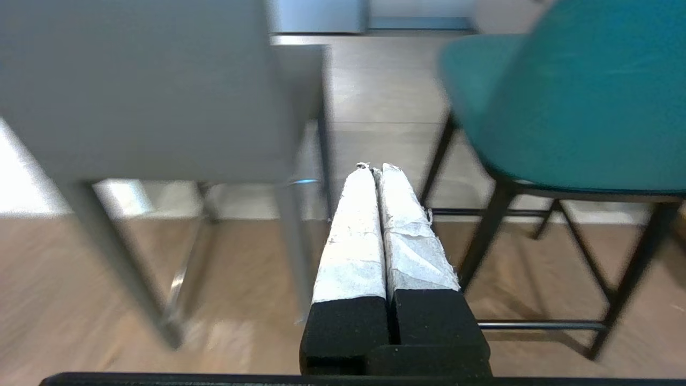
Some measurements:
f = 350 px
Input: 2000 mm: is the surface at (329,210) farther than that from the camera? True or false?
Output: false
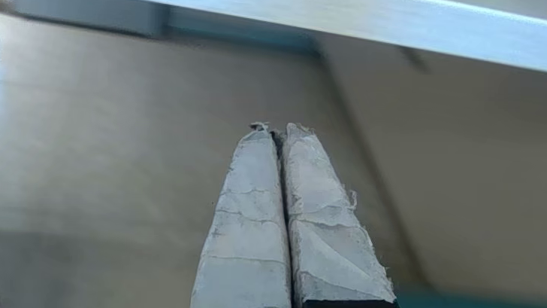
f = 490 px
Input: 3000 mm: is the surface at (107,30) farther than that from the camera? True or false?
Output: false
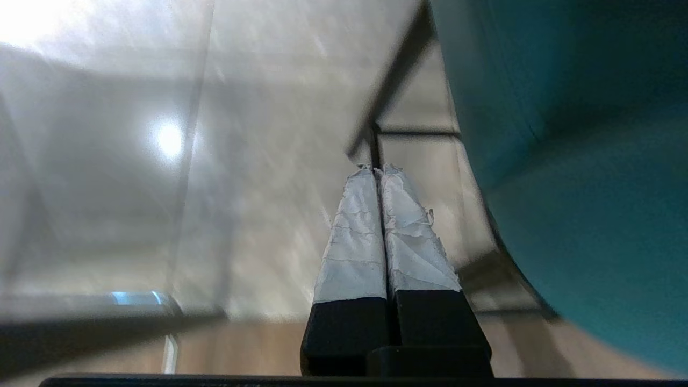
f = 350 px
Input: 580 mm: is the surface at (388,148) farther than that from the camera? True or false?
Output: true
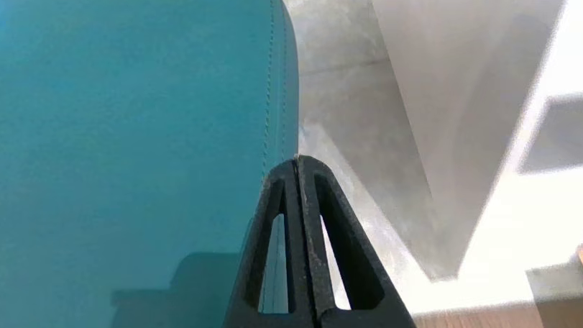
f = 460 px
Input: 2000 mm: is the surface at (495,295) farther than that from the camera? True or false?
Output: false
